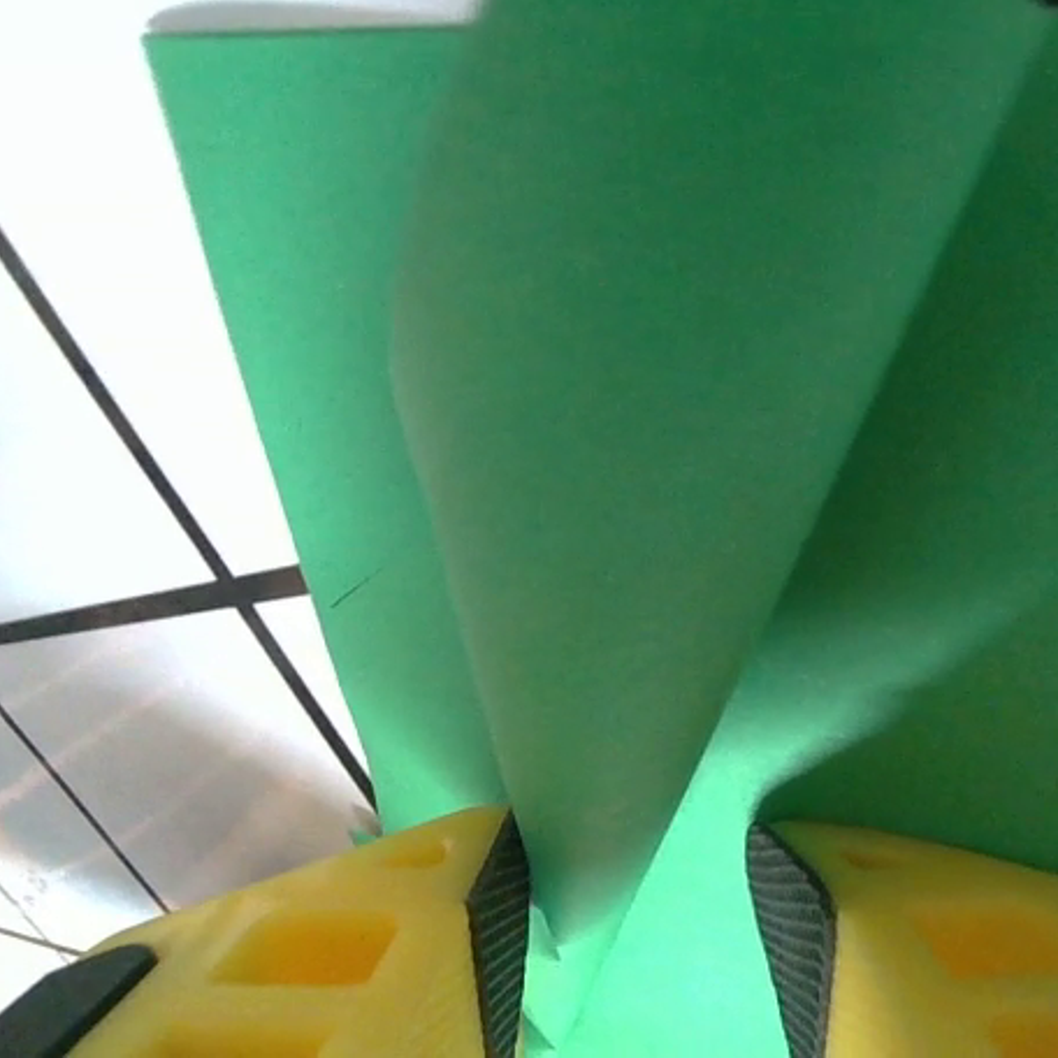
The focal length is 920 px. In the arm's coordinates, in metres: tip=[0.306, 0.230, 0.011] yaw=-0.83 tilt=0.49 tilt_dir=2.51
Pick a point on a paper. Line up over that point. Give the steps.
Paper: at (706, 409)
Where the gripper would land: (655, 849)
Gap right in the picture ≈ 0.005 m
Gap up in the picture ≈ 0.051 m
Picture right, in the arm's axes = (cos(yaw), sin(yaw)) = (cos(-0.83), sin(-0.83)) = (0.675, -0.738)
Picture up, in the arm's axes = (-sin(yaw), cos(yaw)) = (0.738, 0.675)
Move = gap right * picture right + gap up * picture up = 0.005 * (0.675, -0.738) + 0.051 * (0.738, 0.675) = (0.041, 0.031) m
Target = tip + move = (0.306, 0.230) + (0.041, 0.031) = (0.347, 0.261) m
Length of the move = sqrt(0.041^2 + 0.031^2) = 0.051 m
Lined up before the move (within 0.02 m)? 0.051 >= 0.02, so no
